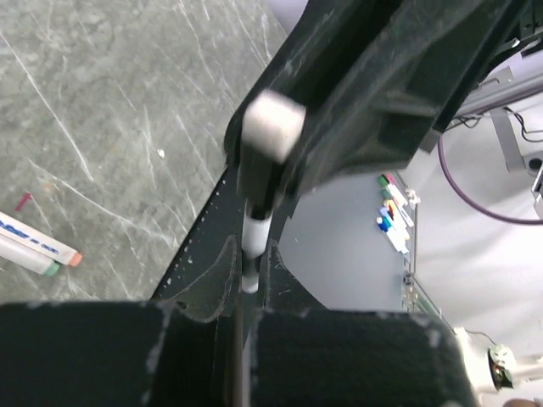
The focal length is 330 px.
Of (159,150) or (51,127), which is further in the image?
(159,150)

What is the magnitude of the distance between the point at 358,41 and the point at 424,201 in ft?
3.357

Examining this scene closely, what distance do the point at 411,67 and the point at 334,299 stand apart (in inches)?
18.07

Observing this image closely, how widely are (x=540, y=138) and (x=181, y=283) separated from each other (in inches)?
30.49

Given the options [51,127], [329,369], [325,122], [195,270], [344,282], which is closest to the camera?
[329,369]

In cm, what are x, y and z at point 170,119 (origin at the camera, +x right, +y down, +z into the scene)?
(-11.3, -9.7, 37.4)

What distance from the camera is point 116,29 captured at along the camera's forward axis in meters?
0.351

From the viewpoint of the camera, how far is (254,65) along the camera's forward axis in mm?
527

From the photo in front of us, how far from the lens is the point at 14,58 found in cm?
27.0

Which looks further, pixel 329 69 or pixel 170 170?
pixel 170 170

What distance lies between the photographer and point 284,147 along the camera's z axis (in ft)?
0.241

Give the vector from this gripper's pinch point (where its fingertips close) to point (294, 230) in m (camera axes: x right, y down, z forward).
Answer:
(0.042, 0.018, 0.341)

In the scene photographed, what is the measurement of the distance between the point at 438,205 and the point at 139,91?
942mm

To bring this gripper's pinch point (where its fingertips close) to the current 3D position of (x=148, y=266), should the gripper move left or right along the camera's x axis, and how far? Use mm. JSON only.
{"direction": "left", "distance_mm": 108}

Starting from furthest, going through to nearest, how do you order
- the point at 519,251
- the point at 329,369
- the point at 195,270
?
the point at 519,251 > the point at 195,270 > the point at 329,369

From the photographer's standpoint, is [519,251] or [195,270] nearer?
[195,270]

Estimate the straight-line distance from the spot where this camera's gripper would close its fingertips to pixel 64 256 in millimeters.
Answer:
184

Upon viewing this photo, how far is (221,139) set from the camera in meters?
0.428

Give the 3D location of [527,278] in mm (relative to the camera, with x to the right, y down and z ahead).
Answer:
(862, 245, 1101)

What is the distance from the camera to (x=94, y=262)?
276mm

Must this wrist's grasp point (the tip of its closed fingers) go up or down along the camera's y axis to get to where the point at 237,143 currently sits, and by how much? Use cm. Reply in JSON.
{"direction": "up", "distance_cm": 3.3}

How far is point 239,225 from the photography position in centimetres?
40.9

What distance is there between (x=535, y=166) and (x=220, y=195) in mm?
655

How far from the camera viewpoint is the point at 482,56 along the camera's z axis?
0.122 meters

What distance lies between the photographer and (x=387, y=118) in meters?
0.122

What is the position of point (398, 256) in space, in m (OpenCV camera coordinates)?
(0.295, 0.117, 0.764)

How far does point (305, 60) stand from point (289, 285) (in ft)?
0.198
